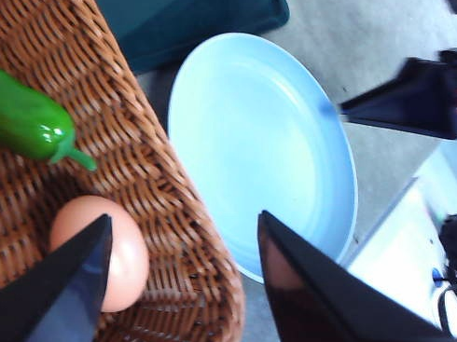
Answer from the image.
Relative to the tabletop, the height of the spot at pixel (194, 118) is 0 cm.
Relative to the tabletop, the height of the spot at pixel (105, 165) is 3 cm.
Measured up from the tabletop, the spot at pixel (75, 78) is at 4 cm.
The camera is 24 cm above the tabletop.
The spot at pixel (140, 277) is 4 cm above the tabletop.
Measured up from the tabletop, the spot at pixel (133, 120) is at 5 cm.
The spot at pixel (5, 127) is 4 cm above the tabletop.
